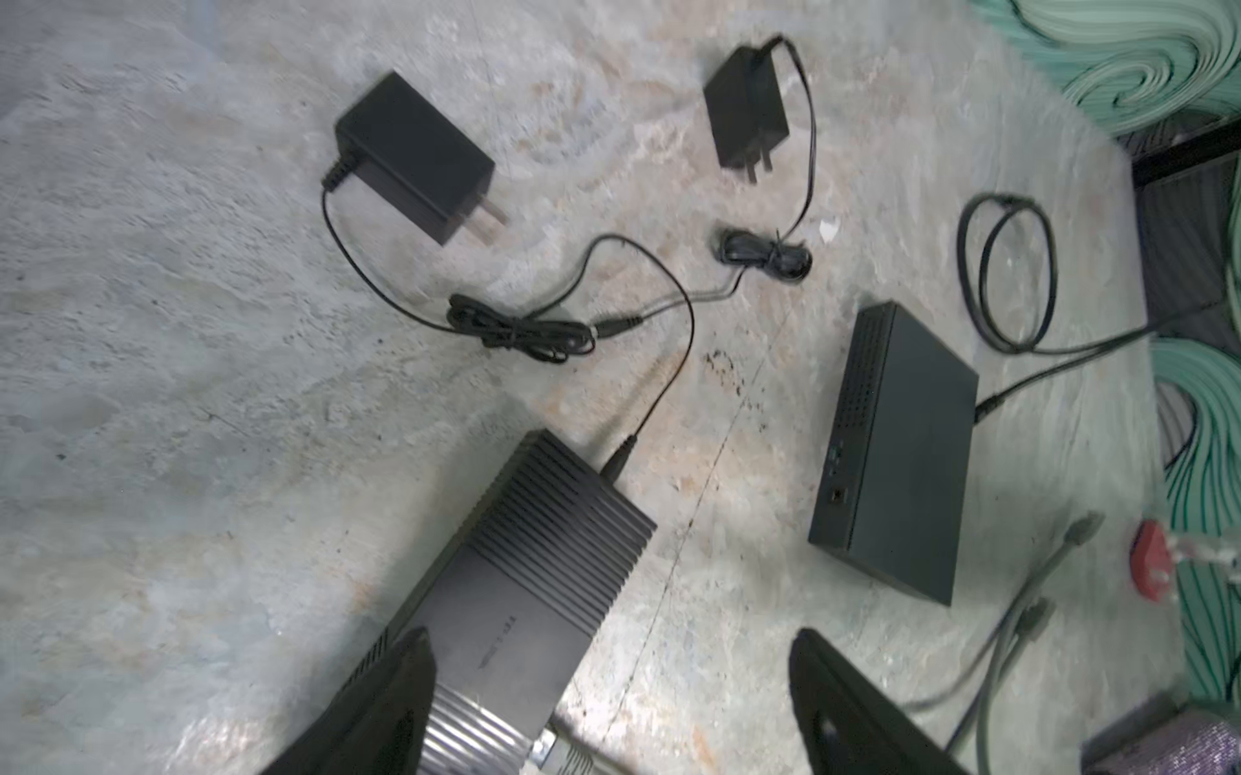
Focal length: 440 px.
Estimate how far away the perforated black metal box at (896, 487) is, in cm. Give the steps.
True size ≈ 16.0 cm
Edges: (877, 577), (930, 332)
Apparent size = √((930 - 877)² + (577 - 332)²) = 251 px
Depth = focal length × true size / apparent size = 440 × 16.0 / 251 = 28.0 cm
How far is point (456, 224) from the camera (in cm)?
18.7
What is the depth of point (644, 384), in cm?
22.9
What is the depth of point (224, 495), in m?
0.153
